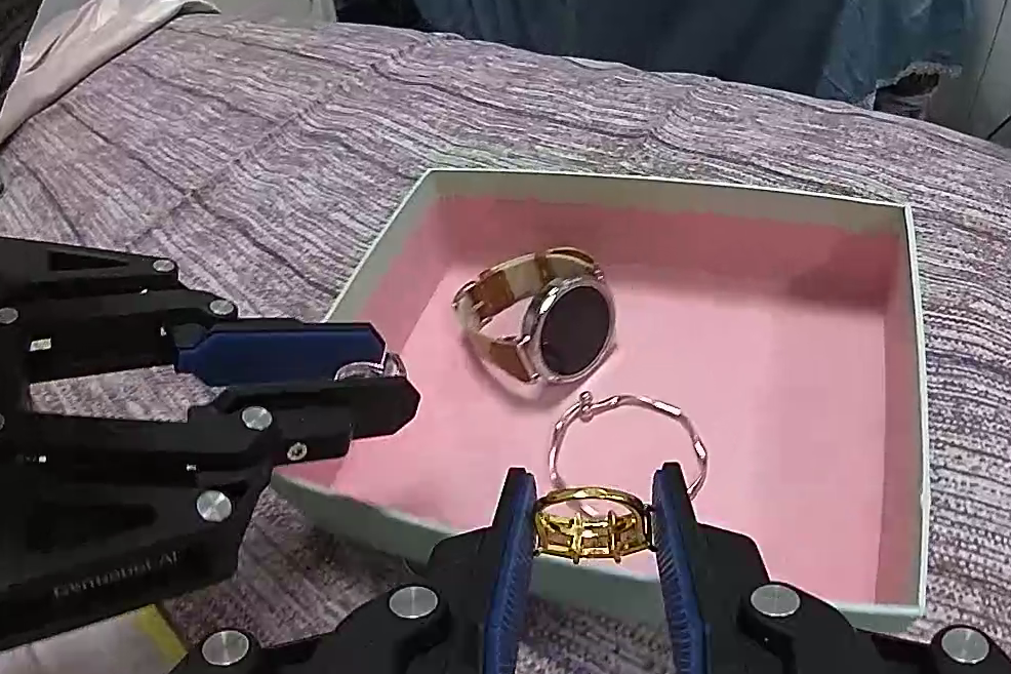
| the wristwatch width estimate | 2 in |
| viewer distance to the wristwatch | 9 in |
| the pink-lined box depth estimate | 10 in |
